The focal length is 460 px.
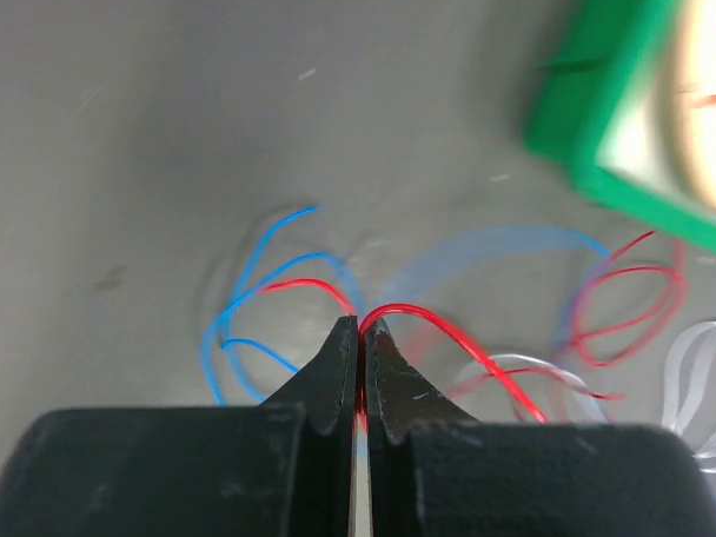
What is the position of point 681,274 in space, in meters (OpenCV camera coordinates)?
(0.204, 0.004, 0.286)

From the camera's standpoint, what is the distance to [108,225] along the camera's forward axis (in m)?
0.18

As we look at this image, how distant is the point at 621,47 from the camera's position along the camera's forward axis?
16.1cm

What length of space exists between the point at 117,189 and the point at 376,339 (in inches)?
5.00

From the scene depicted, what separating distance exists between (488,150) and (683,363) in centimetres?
22.5

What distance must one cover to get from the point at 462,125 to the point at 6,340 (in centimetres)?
21.6

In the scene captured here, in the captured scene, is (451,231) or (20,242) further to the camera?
(451,231)

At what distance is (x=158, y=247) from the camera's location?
19.1cm

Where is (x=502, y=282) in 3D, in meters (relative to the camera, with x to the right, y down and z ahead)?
(0.078, 0.007, 0.248)

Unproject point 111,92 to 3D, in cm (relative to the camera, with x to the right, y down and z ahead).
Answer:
(-9.1, -6.5, 16.9)

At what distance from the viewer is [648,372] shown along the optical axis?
0.31 metres

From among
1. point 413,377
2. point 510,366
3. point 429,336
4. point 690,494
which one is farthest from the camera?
point 510,366

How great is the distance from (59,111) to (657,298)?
33.0 cm

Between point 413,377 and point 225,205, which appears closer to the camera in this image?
point 413,377

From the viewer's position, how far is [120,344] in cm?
20.0

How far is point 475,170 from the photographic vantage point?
222mm

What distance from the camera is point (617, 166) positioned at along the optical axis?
0.21 metres

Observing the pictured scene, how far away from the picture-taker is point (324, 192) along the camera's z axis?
20.4cm

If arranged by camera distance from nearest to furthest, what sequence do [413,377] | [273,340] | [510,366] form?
[413,377] < [273,340] < [510,366]

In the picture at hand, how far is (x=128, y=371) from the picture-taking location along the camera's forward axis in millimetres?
205

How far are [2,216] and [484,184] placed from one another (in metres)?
0.20

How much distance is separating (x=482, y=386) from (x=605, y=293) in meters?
0.09
